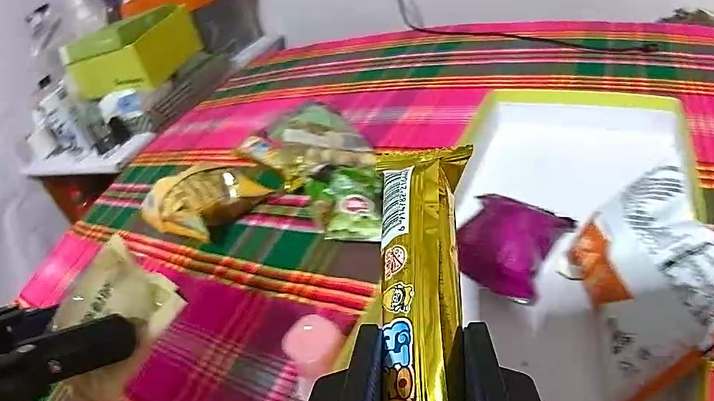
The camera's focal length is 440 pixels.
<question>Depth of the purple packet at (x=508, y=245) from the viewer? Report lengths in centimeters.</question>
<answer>22.1 cm.</answer>
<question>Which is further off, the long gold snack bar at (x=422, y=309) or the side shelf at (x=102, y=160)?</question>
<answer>The side shelf.</answer>
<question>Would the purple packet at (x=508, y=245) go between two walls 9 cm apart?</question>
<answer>Yes.</answer>
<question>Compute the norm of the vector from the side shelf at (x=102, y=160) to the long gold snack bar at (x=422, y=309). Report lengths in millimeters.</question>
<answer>757 mm.</answer>
